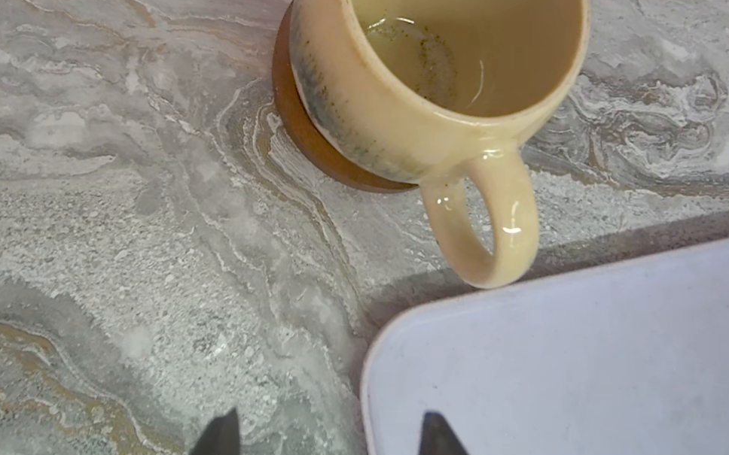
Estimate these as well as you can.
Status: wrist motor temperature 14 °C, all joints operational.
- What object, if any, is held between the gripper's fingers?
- Nothing is held.
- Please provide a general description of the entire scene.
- A glossy cream-coloured mug rests on a round brown coaster or base atop a grey, marble-patterned surface. A pale, flat object with rounded corners, resembling a tray, occupies the lower right. Two dark, blurred gripper tips are visible at the bottom edge.
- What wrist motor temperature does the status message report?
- 14 °C
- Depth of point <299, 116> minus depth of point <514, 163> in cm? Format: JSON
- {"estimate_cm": 6.1}
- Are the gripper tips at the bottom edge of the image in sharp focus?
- No, they are blurred.
